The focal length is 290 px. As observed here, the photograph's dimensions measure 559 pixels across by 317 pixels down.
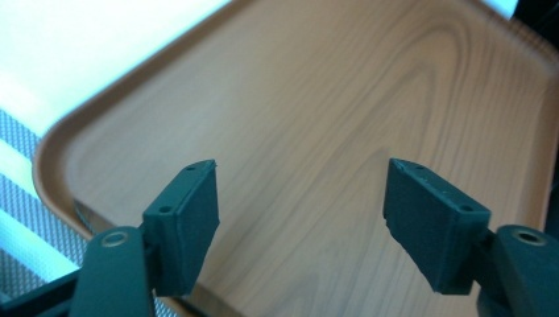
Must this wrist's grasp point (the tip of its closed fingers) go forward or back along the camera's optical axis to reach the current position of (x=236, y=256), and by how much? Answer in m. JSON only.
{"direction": "forward", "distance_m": 0.042}

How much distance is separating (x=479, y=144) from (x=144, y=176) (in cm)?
25.1

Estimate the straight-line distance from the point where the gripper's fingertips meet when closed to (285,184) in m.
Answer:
0.07

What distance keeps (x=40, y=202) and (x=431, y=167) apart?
242mm

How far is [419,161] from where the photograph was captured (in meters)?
0.21

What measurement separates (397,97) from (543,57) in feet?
0.67

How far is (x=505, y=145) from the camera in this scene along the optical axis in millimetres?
241

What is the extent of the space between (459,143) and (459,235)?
0.621ft

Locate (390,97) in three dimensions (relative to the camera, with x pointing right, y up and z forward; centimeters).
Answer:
(8.9, 4.9, 22.8)

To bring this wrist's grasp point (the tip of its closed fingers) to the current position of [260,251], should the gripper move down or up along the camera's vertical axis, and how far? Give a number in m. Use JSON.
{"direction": "down", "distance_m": 0.044}

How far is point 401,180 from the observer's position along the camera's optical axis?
9.4 centimetres

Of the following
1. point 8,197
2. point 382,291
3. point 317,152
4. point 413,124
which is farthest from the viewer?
point 413,124

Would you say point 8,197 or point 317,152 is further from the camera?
point 317,152

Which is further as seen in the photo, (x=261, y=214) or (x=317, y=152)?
(x=317, y=152)

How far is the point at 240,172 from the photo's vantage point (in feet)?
0.57

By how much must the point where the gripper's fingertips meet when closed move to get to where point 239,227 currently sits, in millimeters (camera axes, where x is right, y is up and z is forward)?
(-32, -32, 48)

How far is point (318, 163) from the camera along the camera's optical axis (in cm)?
18.9

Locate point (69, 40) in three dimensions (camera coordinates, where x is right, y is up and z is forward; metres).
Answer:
(-0.135, 0.076, 0.181)

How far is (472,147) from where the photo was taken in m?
0.23

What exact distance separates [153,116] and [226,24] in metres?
0.09

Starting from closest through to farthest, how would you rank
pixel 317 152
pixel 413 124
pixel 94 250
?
1. pixel 94 250
2. pixel 317 152
3. pixel 413 124

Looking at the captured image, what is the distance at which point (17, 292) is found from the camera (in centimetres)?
12.7

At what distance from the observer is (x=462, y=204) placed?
7.1cm

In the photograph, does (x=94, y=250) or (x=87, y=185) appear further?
(x=87, y=185)

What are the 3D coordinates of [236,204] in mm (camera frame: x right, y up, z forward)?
(-25, -26, 166)

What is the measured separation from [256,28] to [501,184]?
22.7cm

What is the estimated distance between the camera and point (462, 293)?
74 mm
